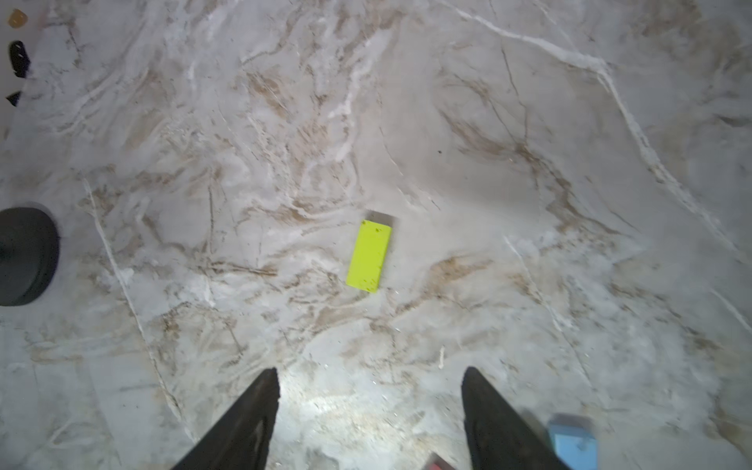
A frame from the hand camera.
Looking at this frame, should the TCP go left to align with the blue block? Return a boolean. False
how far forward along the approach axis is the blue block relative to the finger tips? 0.054 meters.
